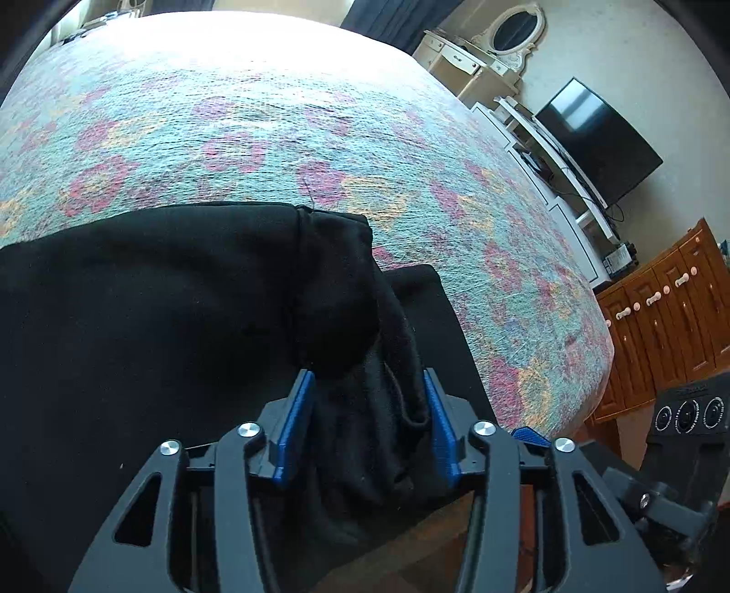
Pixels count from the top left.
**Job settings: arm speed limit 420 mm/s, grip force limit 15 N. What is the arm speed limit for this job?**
The arm speed limit is 420 mm/s.

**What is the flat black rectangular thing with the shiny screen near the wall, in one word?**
Television

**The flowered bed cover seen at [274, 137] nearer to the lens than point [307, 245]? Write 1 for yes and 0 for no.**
0

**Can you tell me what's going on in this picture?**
A gripper with blue-lined fingers is at a piece of black fabric lying on a bed with a colorful cover, with a TV and furniture in the background.

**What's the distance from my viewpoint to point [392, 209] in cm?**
28.5 centimeters.

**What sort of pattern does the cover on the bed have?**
It has a floral pattern in pink and yellow on a blue-green background.

